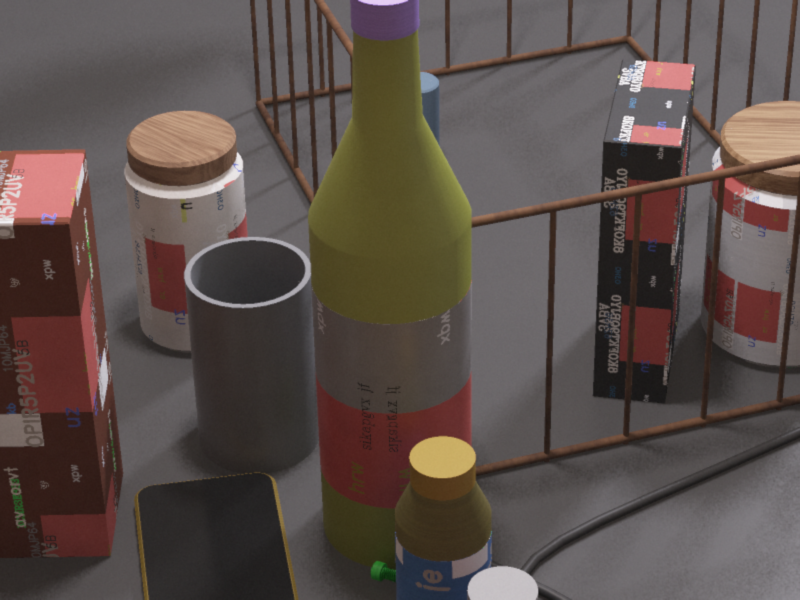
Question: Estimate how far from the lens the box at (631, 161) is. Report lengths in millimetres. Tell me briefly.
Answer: It's about 1095 mm away.

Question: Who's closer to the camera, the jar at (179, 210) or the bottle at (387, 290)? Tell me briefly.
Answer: The bottle.

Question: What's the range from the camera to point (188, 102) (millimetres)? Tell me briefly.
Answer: It's roughly 1465 mm from the lens.

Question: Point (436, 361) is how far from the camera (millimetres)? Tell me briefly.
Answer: Its depth is about 1005 mm.

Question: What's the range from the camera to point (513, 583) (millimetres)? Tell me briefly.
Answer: Its depth is about 920 mm.

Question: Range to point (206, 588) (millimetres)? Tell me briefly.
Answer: 1050 mm from the camera.

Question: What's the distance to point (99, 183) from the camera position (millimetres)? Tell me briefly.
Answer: 1380 mm.

